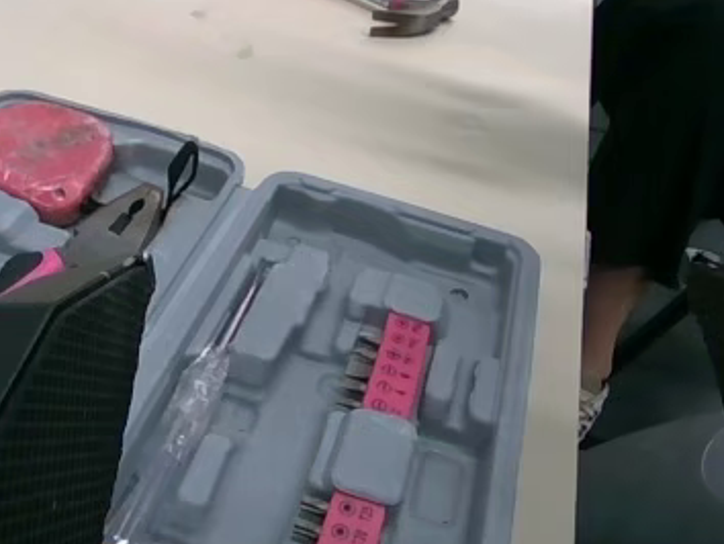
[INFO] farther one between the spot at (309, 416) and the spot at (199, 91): spot at (199, 91)
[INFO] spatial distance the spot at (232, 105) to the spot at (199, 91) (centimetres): 2.1
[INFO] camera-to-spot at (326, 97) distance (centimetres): 43.7
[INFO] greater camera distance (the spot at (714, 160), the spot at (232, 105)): spot at (714, 160)
